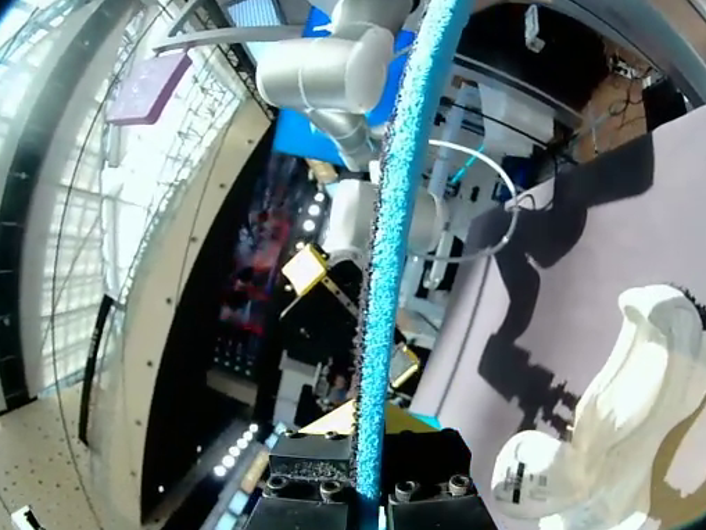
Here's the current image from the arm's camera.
Find the depth of pixel (537, 182). Round it.
Answer: 1.9 m from the camera.
Check if pixel (197, 255) is closer to camera than pixel (341, 526). Reply YES or NO.
Answer: NO
How far away does pixel (187, 211) sit from the point where this was shot? Round it.
Answer: Pixel (187, 211) sits about 4.8 m away.
Tell me the distance from the viewpoint to pixel (200, 310). Round it.
Answer: 5.0 m, roughly.
Let me check the distance from pixel (537, 182) to pixel (200, 310). Round it.
Answer: Roughly 5.5 m in a straight line.
How far does the camera sit from pixel (253, 206)? Round it.
Answer: Somewhere near 5.5 m.
How far is pixel (265, 165) from me, looking through this camera? Round it.
Answer: Estimated at 5.6 m.
How far from pixel (197, 255) is pixel (341, 526)? Round it.
Answer: Somewhere around 5.6 m.
